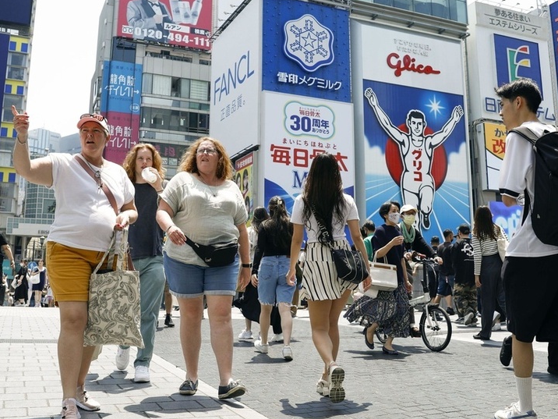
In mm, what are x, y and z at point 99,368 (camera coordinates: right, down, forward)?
(-1615, 1429, 5013)

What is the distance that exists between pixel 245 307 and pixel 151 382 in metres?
3.28

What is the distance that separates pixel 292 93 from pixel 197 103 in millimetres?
33082

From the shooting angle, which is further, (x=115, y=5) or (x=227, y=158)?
(x=115, y=5)

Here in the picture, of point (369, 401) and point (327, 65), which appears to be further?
point (327, 65)

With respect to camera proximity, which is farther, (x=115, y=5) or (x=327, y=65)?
(x=115, y=5)

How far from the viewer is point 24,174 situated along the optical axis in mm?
3089

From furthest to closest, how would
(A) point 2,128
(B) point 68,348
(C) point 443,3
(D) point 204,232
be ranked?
1. (A) point 2,128
2. (C) point 443,3
3. (D) point 204,232
4. (B) point 68,348

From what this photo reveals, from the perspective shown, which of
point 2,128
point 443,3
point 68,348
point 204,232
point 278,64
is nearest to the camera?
point 68,348

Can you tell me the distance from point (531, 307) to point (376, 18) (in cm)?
3621

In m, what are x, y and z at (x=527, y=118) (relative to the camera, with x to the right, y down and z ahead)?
(1.49, -0.55, 3.36)

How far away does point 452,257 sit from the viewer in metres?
10.0

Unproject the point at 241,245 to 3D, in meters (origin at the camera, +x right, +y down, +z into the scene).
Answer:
(-0.28, 0.27, 4.15)

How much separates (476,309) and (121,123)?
5258cm

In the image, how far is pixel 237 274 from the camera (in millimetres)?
4031

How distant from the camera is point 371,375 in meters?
5.04

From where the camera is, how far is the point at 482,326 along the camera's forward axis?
7.72 meters

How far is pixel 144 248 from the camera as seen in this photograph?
188 inches

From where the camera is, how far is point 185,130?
61211 mm

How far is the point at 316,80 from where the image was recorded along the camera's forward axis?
32.0 metres

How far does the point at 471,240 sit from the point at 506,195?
672 cm

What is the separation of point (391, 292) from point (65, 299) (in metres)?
4.39

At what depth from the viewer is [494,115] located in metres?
39.6
